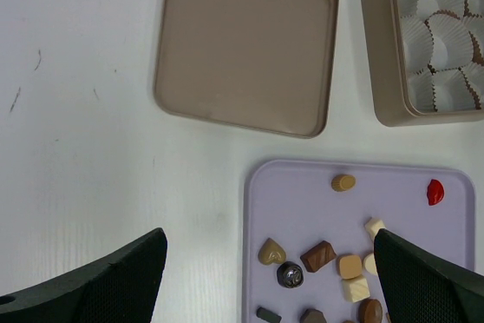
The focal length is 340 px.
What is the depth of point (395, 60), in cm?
36.6
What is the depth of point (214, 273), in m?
0.35
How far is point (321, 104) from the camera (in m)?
0.39
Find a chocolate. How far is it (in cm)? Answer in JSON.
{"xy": [322, 254], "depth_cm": 36.8}
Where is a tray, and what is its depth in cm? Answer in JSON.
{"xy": [245, 59], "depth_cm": 36.1}
